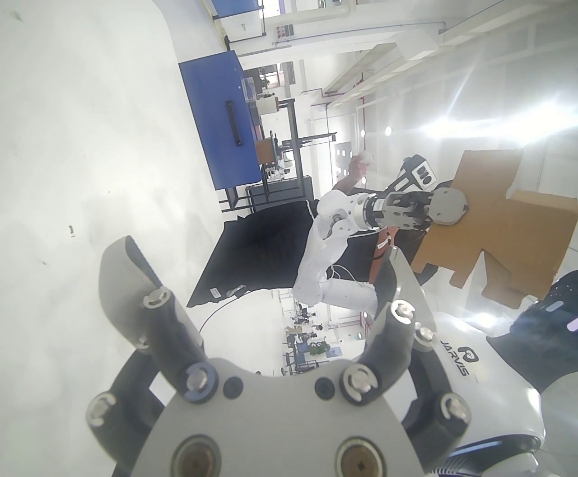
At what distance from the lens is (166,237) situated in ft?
1.22

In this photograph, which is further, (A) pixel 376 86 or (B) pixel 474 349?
(A) pixel 376 86

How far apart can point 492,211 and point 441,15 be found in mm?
7171

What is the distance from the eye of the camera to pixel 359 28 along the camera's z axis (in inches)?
182.00

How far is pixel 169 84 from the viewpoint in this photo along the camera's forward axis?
48.9cm

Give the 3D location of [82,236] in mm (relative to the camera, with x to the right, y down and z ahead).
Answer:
(-206, -2, 214)

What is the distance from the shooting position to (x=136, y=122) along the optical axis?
341 mm

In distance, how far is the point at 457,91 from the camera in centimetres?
439.4

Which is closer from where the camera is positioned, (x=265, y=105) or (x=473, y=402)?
(x=473, y=402)

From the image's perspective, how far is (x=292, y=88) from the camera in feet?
21.31

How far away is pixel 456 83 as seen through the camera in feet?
14.39

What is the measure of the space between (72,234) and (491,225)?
485mm

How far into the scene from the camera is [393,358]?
2.55 inches

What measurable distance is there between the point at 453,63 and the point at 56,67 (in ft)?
22.84

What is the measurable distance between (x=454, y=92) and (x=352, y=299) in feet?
20.48

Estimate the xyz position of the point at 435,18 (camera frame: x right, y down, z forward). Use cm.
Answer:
(350.0, -496.1, 430.5)

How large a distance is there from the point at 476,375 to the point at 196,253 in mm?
585

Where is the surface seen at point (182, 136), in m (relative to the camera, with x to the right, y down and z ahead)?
(-0.239, -0.248, 0.514)

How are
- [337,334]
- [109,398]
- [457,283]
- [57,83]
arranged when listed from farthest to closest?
[337,334] > [457,283] > [57,83] > [109,398]

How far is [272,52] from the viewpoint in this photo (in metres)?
5.12

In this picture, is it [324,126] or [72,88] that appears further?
[324,126]

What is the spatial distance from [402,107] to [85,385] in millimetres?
7336

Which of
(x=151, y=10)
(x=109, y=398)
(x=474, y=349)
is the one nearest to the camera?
(x=109, y=398)
